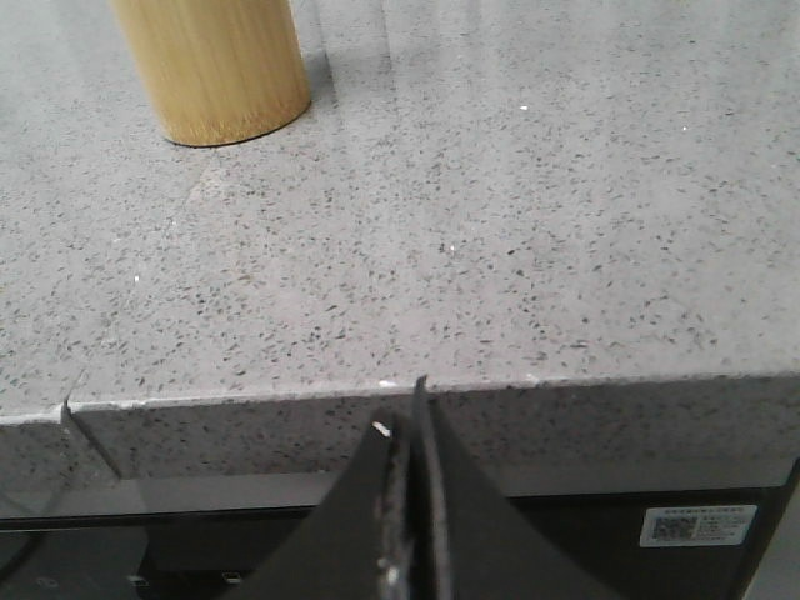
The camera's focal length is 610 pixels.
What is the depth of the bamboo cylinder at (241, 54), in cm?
28.8
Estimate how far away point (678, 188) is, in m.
0.220
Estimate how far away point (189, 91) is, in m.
0.286
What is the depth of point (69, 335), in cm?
20.7
